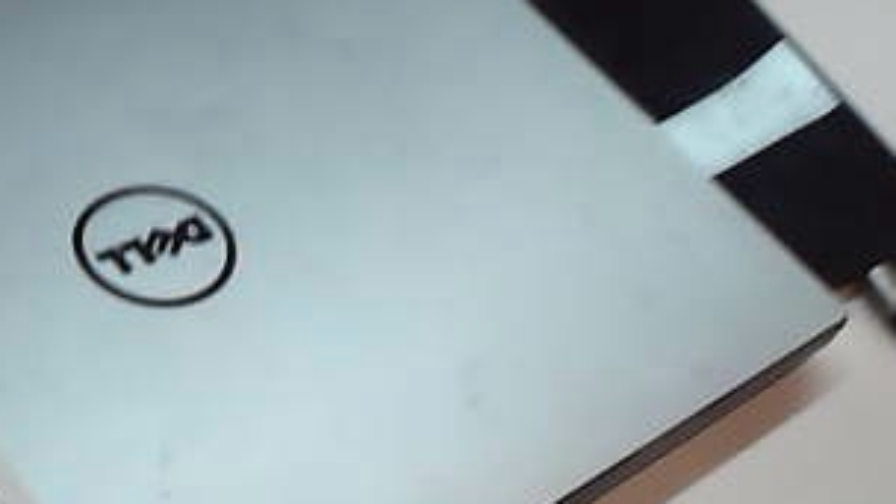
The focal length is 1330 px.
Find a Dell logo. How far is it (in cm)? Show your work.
Position in the image: (154, 246)
Opposite edges: (75, 246), (234, 246)
Size in pixels = 234 - 75 = 159 px
True size: about 3.9 cm
Distance = focal length * true size / size in pixels = 1330 * 3.9 / 159 = 32.6 cm
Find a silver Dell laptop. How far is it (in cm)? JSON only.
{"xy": [4, 358], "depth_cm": 30.7}
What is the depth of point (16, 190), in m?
0.336
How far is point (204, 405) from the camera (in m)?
0.313
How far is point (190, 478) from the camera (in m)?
0.300
